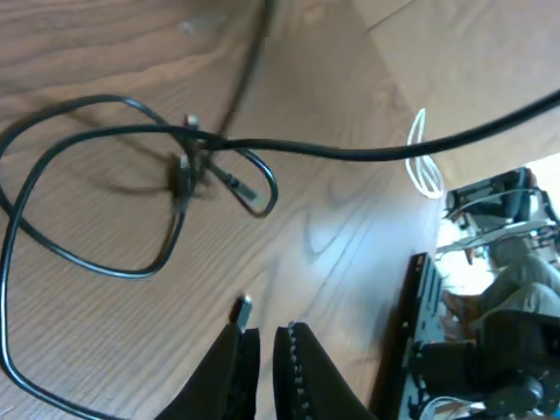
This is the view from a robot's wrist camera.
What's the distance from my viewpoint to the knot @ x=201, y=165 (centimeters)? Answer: roughly 32.2 cm
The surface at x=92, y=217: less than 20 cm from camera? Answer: no
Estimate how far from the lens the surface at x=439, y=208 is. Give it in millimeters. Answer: roughly 786 mm
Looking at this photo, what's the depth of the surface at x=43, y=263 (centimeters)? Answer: roughly 20.9 cm
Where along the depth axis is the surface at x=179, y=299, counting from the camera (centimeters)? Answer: roughly 26.8 cm
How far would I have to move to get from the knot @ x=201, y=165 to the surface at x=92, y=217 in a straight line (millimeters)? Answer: roughly 108 mm
